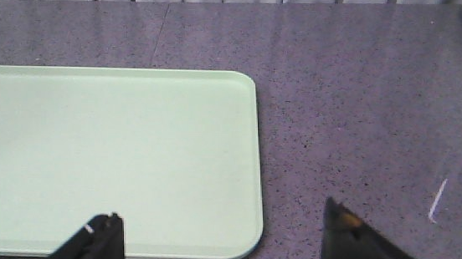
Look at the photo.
Along the gripper's pointing direction, the light-green rectangular plastic tray near column 53, row 146 lies ahead of the fingertips by 0.286 m.
The light-green rectangular plastic tray near column 53, row 146 lies to the gripper's left.
